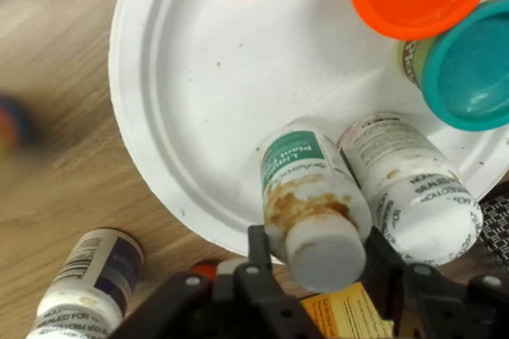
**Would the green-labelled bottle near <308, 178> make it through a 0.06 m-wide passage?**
yep

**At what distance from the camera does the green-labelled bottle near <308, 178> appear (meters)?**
0.158

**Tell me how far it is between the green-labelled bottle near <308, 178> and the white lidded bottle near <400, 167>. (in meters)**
0.041

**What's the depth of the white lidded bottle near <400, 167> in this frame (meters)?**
0.166

